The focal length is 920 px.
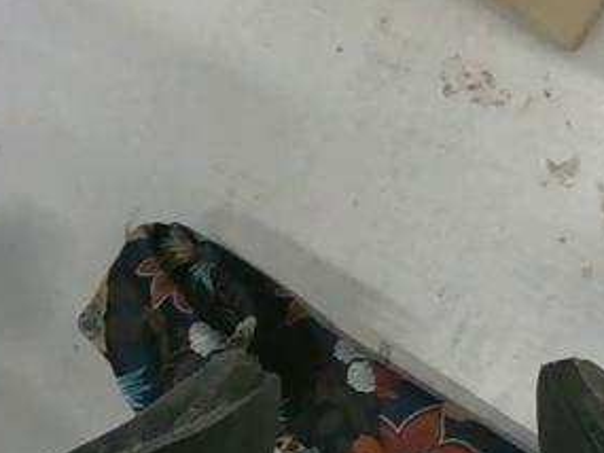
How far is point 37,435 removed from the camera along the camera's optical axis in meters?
0.327

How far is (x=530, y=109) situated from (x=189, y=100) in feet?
0.384

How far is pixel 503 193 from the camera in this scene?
0.753ft

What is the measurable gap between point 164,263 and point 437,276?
70 mm

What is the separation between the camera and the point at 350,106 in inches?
10.28

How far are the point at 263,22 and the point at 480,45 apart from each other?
7.5 cm

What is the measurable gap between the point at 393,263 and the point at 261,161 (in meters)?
0.056

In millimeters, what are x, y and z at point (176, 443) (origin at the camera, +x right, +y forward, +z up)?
(-13, 101, -24)

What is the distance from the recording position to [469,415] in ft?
0.727

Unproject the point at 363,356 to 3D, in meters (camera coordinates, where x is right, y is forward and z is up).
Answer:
(0.016, 0.235, -0.033)

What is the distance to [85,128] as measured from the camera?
327 millimetres

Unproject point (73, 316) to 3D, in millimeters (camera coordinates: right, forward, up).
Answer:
(-76, 322, -31)

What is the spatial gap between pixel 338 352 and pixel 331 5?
0.101m

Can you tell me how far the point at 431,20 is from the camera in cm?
24.8

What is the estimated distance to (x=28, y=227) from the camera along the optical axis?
34.1 cm

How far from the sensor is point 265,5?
28.4 centimetres

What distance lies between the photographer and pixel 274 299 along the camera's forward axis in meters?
0.258

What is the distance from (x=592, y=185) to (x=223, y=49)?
129 mm
